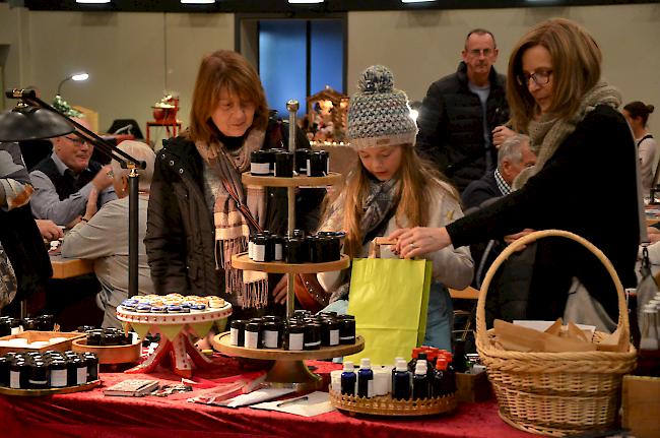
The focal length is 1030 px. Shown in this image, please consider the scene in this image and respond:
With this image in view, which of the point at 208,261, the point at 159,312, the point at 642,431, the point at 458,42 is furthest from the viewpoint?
the point at 458,42

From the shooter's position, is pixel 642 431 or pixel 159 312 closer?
pixel 642 431

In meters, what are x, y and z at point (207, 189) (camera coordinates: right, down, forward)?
(-0.42, -0.10, 3.56)

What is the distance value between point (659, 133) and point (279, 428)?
9357mm

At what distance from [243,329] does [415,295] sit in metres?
0.50

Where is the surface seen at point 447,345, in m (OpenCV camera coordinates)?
(0.36, 0.38, 3.13)

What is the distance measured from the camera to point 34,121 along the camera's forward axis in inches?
125

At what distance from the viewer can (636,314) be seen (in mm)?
2562

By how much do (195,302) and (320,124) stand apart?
6.06 meters

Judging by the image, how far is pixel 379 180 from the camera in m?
3.28

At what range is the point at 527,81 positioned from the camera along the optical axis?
9.36ft

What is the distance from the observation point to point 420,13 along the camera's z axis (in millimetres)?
11453

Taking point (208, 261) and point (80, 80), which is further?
point (80, 80)

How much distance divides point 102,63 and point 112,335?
10.0 meters

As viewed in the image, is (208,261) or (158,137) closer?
(208,261)

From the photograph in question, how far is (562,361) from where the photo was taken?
224cm

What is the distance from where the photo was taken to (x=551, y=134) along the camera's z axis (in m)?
2.81

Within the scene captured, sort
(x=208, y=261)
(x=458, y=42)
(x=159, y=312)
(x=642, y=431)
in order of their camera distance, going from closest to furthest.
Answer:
(x=642, y=431) → (x=159, y=312) → (x=208, y=261) → (x=458, y=42)

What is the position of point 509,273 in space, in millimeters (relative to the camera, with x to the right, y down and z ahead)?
(704, 215, 4035)

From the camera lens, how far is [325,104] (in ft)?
29.2

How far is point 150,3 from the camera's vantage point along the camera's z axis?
12.3 meters

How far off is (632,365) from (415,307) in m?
0.70

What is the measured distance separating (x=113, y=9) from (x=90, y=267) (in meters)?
8.07
